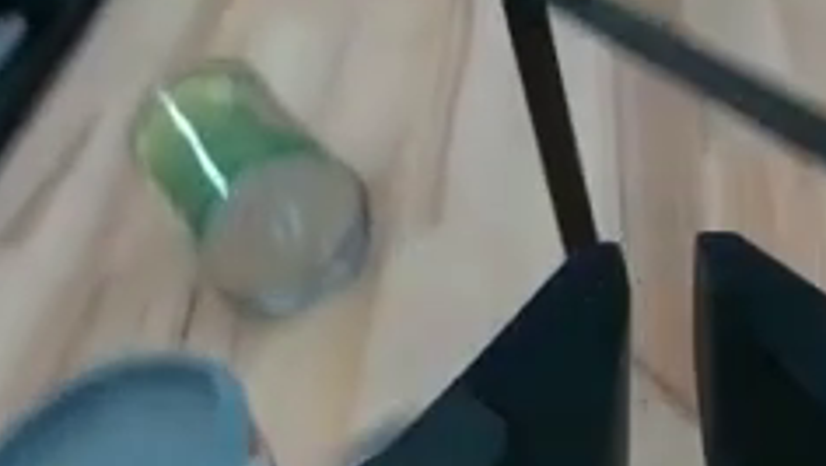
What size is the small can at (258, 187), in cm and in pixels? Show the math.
Physical size ~ 11.1 cm
Opposite edges: (196, 66), (315, 297)
Apparent size = sqrt((315 - 196)**2 + (297 - 66)**2) = 260 px
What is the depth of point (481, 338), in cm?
41.9
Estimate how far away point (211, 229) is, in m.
0.424
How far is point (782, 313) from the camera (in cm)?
8.6
